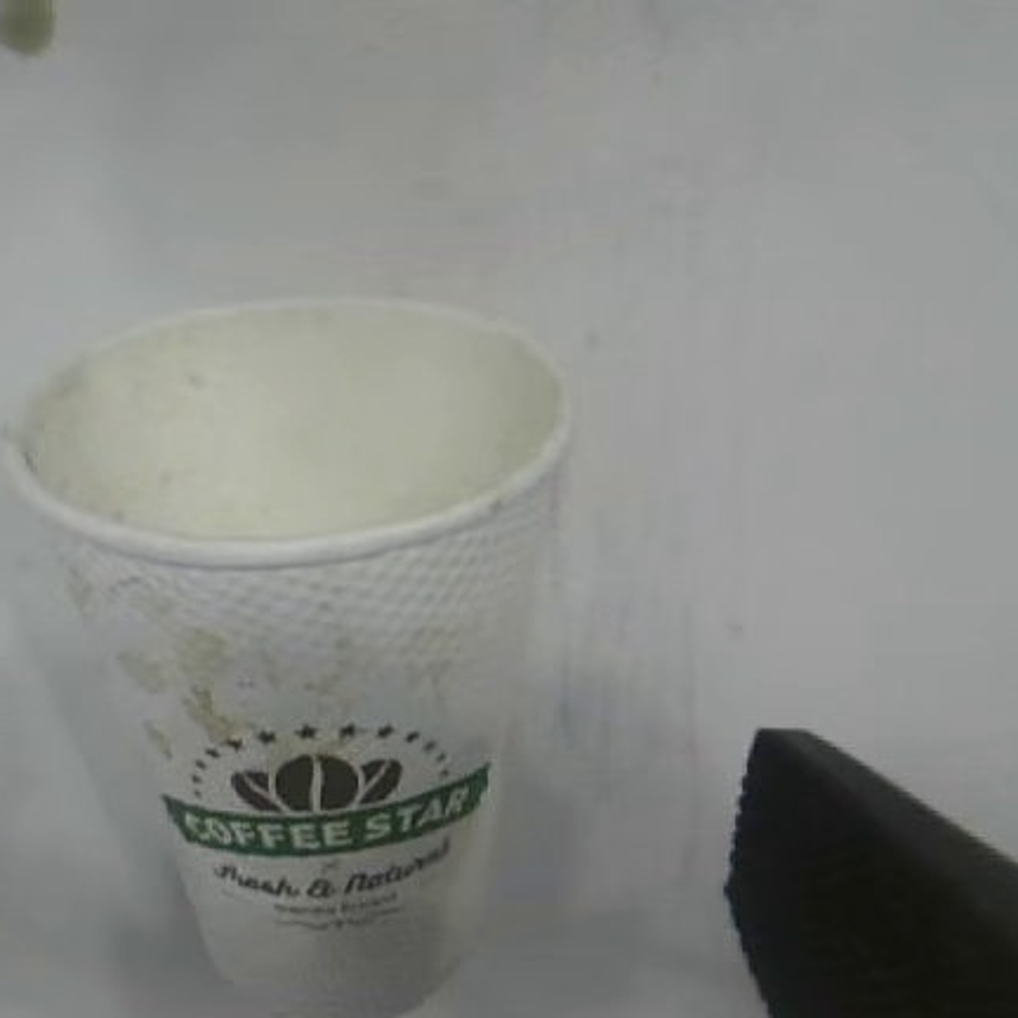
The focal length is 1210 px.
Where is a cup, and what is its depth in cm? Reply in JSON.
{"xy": [265, 658], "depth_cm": 16.8}
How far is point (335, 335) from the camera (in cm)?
22.4
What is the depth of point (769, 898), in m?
0.12
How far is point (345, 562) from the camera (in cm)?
15.6
